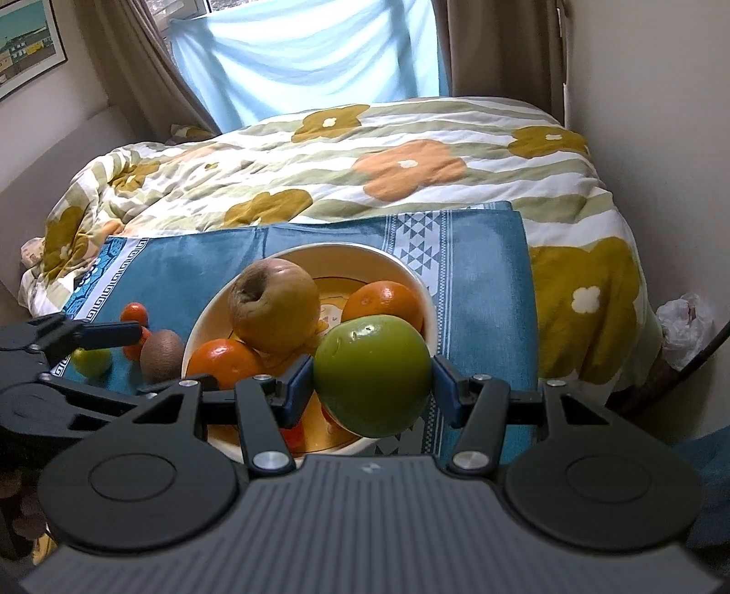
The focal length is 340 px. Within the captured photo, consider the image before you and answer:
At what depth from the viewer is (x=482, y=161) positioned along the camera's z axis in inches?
31.08

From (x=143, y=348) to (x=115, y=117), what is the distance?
5.970 ft

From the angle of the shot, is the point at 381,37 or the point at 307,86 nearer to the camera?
the point at 381,37

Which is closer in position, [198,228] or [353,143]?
[198,228]

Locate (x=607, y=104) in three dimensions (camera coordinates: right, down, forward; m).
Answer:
(0.732, -0.540, 0.747)

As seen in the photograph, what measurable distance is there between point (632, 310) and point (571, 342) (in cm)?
13.2

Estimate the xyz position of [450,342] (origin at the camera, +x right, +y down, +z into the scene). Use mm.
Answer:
(61, 47, 249)

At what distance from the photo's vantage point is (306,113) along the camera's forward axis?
1.226m

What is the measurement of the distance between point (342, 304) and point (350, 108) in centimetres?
107.4

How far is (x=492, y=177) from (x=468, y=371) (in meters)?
0.626

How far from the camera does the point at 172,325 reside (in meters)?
0.327

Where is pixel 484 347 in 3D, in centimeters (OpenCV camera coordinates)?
(8.5, 4.9, 23.8)

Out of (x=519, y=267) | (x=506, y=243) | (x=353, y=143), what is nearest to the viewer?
(x=519, y=267)

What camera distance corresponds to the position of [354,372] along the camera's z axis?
0.118 meters

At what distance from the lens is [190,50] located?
1.287 meters

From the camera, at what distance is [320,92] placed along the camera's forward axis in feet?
4.760

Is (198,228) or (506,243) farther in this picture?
(198,228)

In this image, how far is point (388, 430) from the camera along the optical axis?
0.411 ft

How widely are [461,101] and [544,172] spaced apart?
0.533 metres

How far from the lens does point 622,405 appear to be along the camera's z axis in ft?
1.758

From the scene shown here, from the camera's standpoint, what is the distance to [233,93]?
1.477m

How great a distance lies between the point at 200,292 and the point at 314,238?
0.480ft

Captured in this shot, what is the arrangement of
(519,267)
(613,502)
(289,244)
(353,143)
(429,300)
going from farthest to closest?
(353,143), (289,244), (519,267), (429,300), (613,502)
